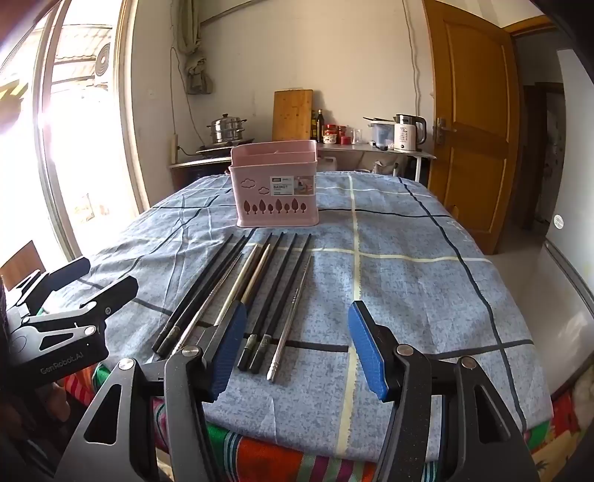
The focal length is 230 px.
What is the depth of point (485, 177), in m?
1.15
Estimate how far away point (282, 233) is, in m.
0.37
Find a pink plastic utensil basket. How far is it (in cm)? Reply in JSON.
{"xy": [273, 176], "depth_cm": 35.5}
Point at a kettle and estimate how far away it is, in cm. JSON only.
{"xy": [407, 136], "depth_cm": 110.4}
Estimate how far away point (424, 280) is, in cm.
24.8
